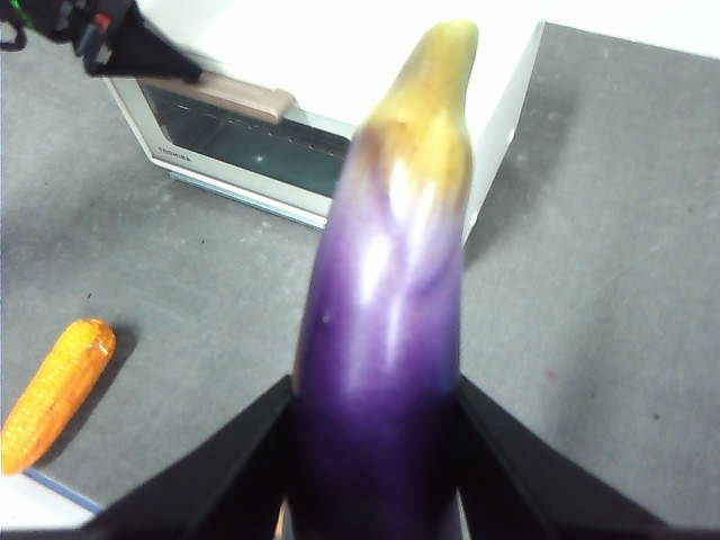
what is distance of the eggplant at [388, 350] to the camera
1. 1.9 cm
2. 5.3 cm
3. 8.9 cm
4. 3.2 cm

3.

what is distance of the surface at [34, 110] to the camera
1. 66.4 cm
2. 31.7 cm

1.

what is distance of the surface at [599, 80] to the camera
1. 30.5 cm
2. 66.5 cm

2.

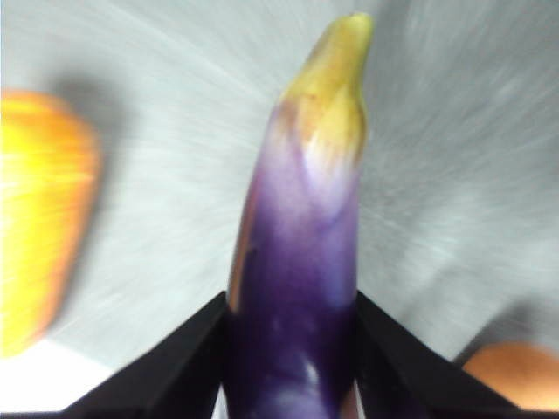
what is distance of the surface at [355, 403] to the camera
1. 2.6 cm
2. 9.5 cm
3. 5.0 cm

2.

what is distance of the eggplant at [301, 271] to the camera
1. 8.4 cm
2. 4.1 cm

1.

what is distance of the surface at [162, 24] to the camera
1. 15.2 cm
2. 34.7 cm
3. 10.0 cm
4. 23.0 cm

1.

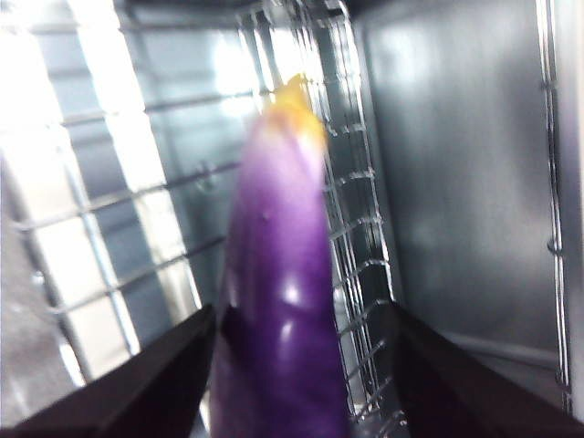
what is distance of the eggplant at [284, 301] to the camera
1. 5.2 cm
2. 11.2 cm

2.

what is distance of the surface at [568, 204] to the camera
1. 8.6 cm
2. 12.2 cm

1.

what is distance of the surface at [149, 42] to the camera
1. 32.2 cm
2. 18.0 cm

2.

